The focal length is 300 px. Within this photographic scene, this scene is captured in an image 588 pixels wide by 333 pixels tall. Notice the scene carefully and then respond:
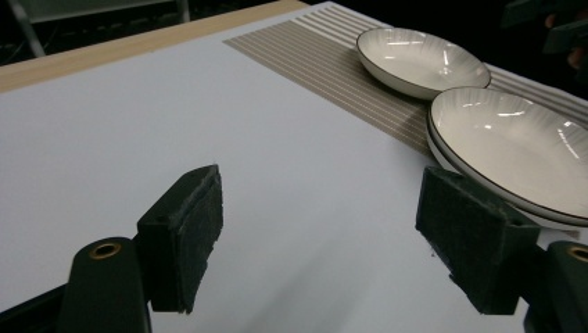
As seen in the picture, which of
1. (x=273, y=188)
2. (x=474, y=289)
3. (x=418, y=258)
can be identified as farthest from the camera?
(x=273, y=188)

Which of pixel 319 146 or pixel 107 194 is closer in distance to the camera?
pixel 107 194

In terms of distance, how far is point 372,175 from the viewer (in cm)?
27.7

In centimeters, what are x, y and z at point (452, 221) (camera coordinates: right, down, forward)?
(4.4, 1.5, 8.3)

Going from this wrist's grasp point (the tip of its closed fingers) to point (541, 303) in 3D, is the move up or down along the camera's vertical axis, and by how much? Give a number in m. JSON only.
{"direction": "down", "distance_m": 0.021}

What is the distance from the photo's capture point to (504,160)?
1.001 ft

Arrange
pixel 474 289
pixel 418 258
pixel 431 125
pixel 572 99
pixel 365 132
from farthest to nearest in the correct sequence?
1. pixel 572 99
2. pixel 365 132
3. pixel 431 125
4. pixel 418 258
5. pixel 474 289

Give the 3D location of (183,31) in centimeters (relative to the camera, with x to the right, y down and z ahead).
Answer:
(-16.7, -20.5, 45.3)

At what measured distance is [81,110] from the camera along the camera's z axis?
0.288 metres

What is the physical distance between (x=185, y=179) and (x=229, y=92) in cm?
27.3

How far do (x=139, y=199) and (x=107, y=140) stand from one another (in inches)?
3.02

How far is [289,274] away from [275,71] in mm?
268

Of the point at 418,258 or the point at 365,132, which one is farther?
the point at 365,132

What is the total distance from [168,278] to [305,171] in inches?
8.15

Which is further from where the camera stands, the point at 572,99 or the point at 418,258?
the point at 572,99

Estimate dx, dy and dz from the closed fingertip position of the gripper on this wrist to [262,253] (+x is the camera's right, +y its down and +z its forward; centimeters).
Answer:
(-3.1, 5.3, 9.7)

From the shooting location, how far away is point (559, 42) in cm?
27.8

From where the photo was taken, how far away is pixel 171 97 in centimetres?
32.0

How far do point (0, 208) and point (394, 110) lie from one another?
36.9cm

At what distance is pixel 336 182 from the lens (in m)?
0.266

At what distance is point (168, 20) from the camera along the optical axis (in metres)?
1.938

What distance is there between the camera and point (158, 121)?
0.292 m

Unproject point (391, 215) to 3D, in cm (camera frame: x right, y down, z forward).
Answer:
(8.0, 4.0, 24.7)

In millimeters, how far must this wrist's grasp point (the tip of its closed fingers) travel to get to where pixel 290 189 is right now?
141

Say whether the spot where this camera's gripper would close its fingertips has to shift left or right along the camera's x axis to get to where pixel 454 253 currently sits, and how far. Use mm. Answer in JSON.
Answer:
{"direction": "right", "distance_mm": 35}

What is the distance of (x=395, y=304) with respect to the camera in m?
0.196

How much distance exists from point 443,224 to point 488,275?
0.019 meters
